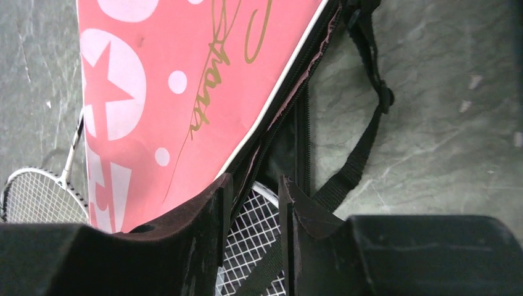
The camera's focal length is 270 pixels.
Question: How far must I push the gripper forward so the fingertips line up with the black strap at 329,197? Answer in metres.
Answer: 0.017 m

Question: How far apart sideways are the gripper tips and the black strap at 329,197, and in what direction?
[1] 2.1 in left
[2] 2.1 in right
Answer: 2

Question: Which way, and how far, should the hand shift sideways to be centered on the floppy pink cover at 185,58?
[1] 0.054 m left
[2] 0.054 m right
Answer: 1

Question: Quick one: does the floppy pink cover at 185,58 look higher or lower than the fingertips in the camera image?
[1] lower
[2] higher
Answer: 2

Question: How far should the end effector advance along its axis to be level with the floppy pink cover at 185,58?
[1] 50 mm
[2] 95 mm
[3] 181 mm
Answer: 2

